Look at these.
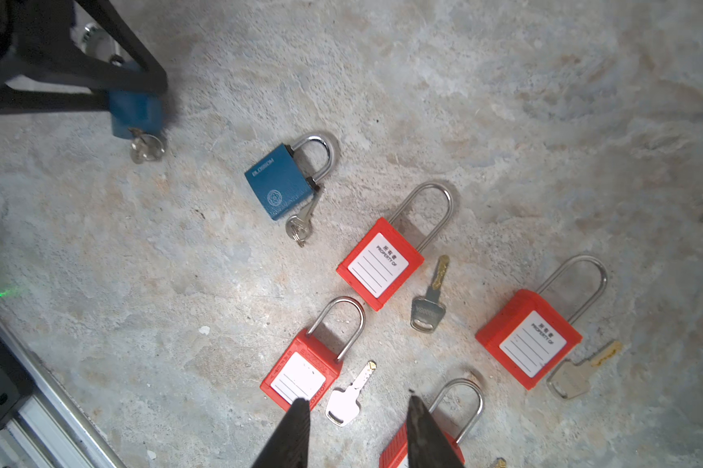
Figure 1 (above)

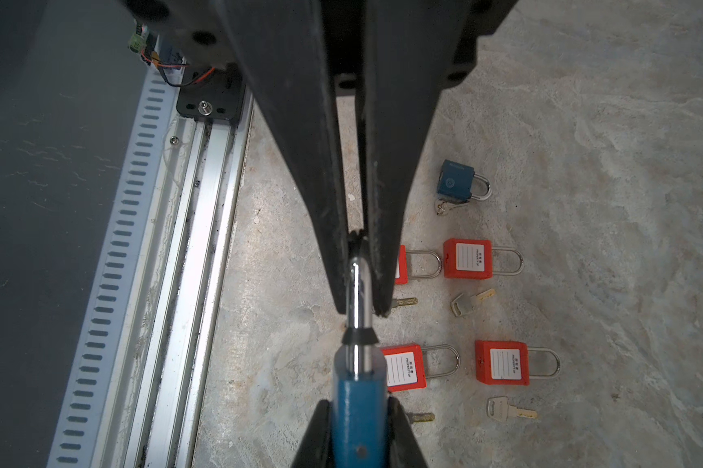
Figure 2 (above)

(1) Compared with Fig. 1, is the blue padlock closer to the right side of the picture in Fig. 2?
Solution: Yes.
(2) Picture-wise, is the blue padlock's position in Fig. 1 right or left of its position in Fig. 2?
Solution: Left.
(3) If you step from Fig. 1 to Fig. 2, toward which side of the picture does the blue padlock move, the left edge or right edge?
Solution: Right edge.
